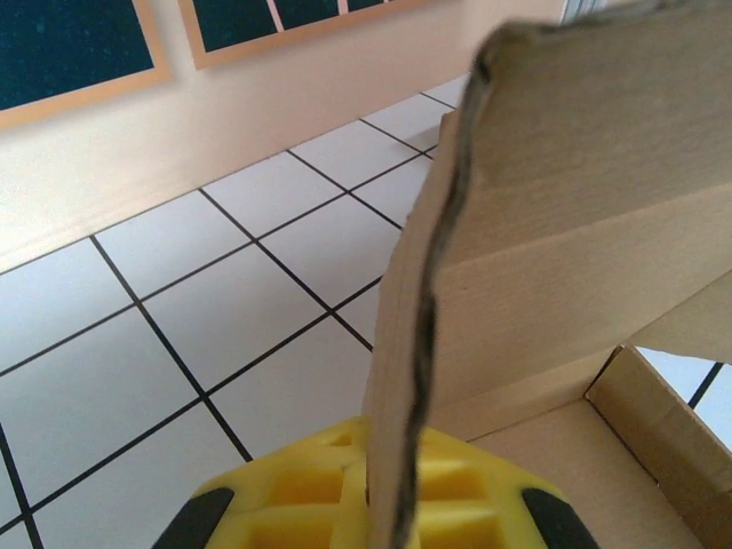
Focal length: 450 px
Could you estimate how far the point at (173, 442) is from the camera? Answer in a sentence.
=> From the lens, the point at (173, 442) is about 25.5 cm away.
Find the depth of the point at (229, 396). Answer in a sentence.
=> The point at (229, 396) appears at a camera distance of 27.5 cm.
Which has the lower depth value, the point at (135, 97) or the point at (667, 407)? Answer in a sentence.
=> In the comparison between the point at (135, 97) and the point at (667, 407), the closer to the camera is the point at (667, 407).
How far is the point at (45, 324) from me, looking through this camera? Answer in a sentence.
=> The photo places the point at (45, 324) at a depth of 31.3 cm.
